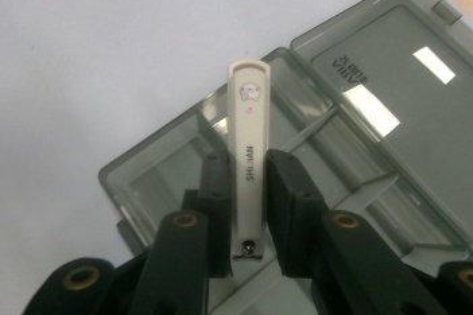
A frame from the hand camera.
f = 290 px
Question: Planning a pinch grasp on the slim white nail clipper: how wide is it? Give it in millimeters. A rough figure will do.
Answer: 10

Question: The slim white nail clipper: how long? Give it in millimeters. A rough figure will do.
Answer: 63

